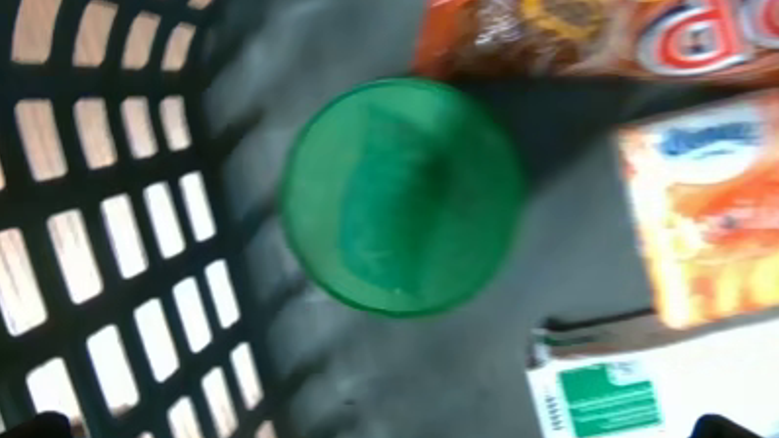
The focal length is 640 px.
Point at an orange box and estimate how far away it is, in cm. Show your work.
Position in the image: (709, 157)
Opposite edges: (702, 107), (748, 311)
Size in the image = sqrt((748 - 702)^2 + (311 - 107)^2) = 209 px
Physical size: about 7.2 cm
Depth = focal length * physical size / size in the image = 640 * 7.2 / 209 = 22.0 cm
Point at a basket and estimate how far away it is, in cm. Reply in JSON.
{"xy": [51, 45], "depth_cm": 17.1}
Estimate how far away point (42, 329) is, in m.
0.162
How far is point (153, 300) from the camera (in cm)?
20.7
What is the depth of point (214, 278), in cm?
24.2
